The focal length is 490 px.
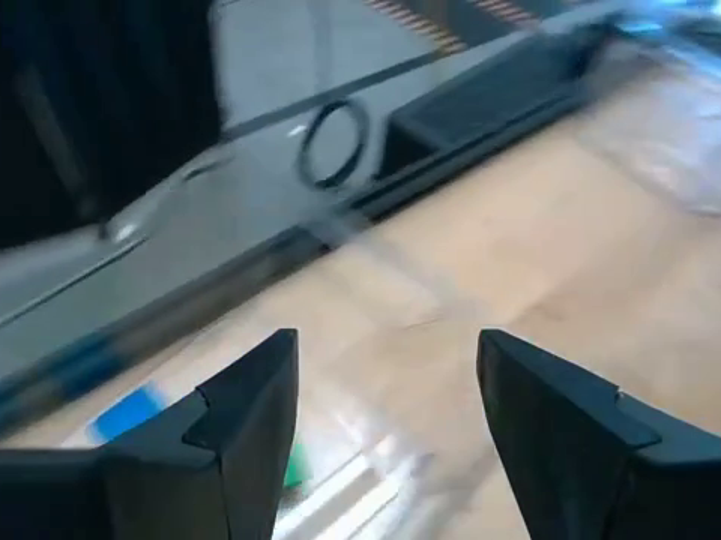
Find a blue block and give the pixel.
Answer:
(128, 416)

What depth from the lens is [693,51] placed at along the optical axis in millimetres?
585

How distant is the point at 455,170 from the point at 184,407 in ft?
1.158

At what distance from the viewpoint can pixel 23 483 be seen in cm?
3.5

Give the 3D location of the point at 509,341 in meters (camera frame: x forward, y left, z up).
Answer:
(0.098, -0.030, -0.014)

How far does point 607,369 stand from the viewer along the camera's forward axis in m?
0.301

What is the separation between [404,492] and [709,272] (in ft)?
0.936

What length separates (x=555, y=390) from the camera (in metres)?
0.076

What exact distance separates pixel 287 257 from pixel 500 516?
0.188 meters

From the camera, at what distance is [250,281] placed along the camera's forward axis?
0.298 metres

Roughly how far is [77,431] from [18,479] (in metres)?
0.247

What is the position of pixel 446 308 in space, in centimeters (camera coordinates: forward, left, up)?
(31.6, -5.5, -2.5)

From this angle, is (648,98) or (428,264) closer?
(428,264)

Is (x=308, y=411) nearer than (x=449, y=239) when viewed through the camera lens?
Yes

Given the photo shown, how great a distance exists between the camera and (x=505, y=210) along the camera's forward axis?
0.380m

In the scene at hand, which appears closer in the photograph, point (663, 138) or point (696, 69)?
point (663, 138)

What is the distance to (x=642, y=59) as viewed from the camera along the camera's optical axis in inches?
22.04

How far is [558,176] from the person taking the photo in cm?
41.4
